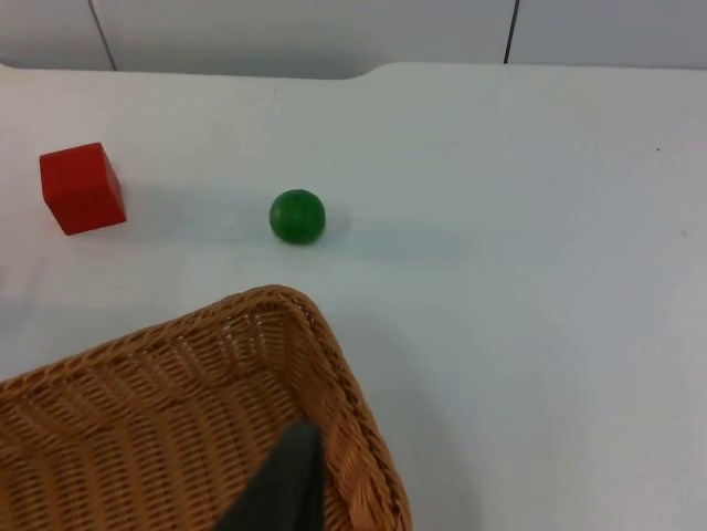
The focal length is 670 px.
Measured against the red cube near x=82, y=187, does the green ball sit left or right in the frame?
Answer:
right
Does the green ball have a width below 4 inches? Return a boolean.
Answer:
true
